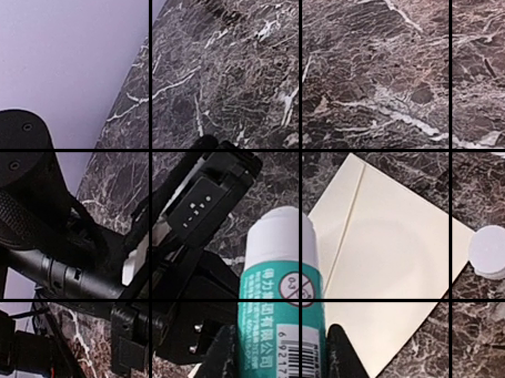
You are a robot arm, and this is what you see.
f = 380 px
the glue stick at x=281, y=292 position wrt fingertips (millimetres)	right by 0, up by 18, forward by 2
